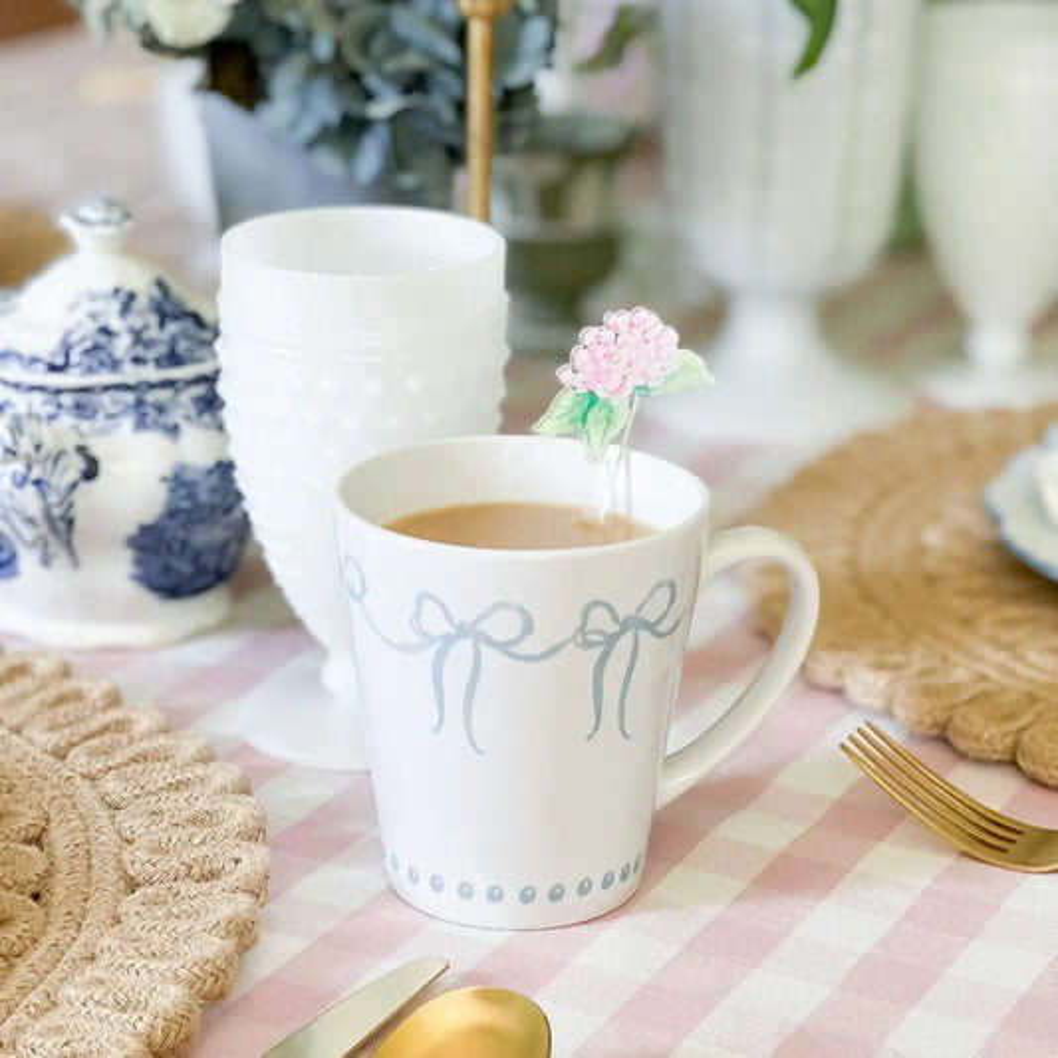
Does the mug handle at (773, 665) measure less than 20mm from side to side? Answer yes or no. No.
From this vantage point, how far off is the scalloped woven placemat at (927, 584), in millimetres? Looks like 848mm.
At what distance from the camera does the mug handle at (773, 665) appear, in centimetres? About 71.3cm from the camera.
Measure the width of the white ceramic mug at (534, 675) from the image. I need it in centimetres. Probably around 10.0cm.
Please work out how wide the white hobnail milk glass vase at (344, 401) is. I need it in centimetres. That'd be about 7.4cm.
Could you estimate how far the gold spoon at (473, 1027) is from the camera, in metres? 0.622m from the camera.
